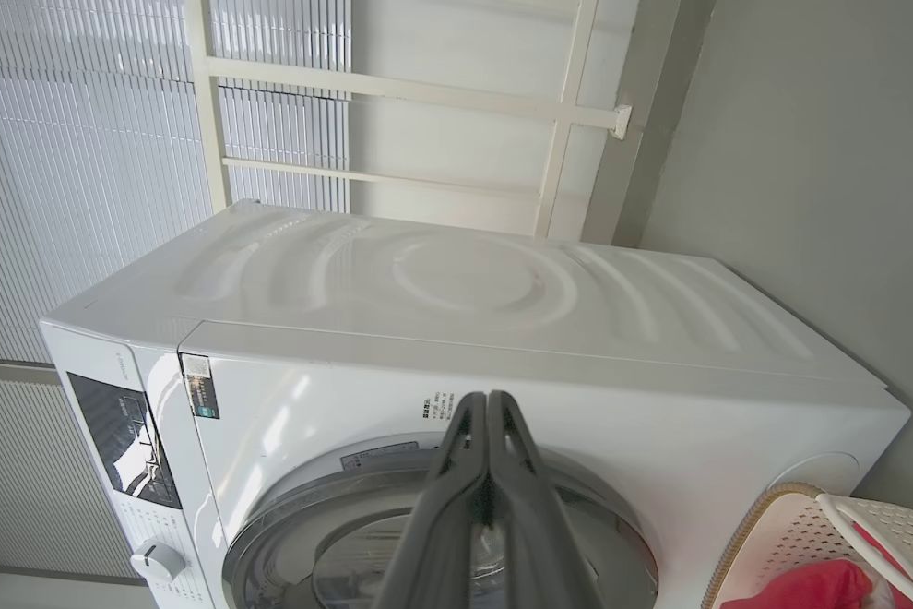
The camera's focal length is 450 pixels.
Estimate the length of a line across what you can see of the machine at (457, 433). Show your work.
Actual span ≈ 77.2 cm
Edge pixels: (85, 433), (895, 433)
Span in the image = 895 - 85 = 810 px
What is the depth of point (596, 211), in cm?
119.9
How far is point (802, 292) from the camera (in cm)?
59.5
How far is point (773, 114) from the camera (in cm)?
68.2
